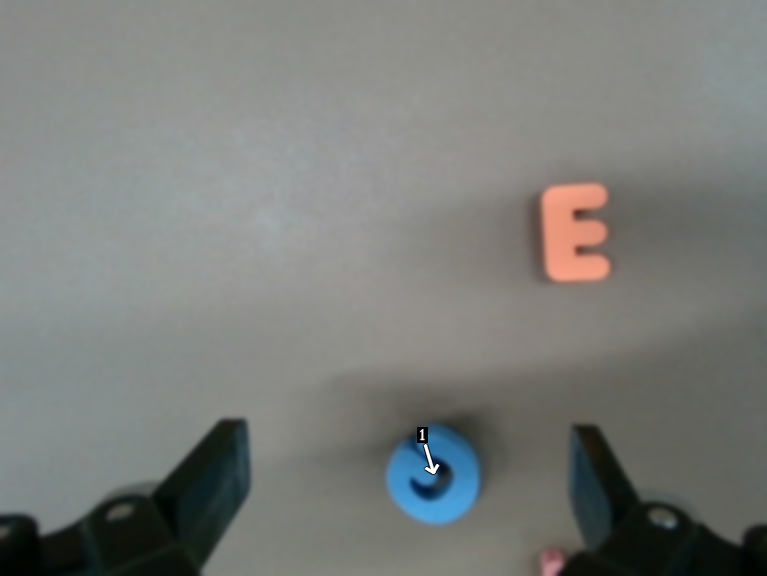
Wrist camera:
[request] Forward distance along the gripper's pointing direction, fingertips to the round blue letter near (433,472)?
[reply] The round blue letter near (433,472) is 2.5 centimetres ahead.
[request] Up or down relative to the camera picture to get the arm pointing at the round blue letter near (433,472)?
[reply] Nudge it down.
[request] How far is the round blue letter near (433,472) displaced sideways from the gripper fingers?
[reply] 0.7 centimetres right.
